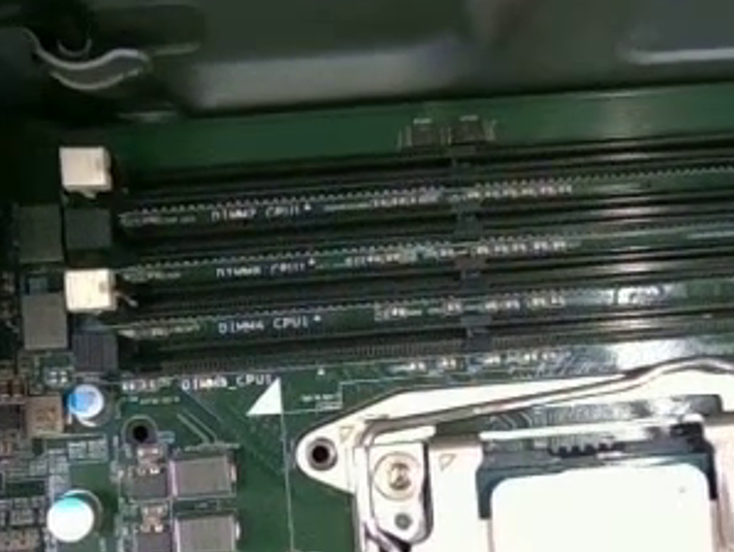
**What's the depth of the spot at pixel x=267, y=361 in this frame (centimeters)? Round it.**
About 17 centimeters from the camera.

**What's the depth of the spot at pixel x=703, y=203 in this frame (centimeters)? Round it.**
About 19 centimeters from the camera.

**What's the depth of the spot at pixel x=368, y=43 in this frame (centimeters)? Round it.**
About 17 centimeters from the camera.

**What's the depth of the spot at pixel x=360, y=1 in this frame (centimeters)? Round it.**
About 16 centimeters from the camera.

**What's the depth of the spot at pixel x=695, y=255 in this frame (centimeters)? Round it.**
About 18 centimeters from the camera.

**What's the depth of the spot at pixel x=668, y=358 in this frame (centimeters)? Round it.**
About 18 centimeters from the camera.

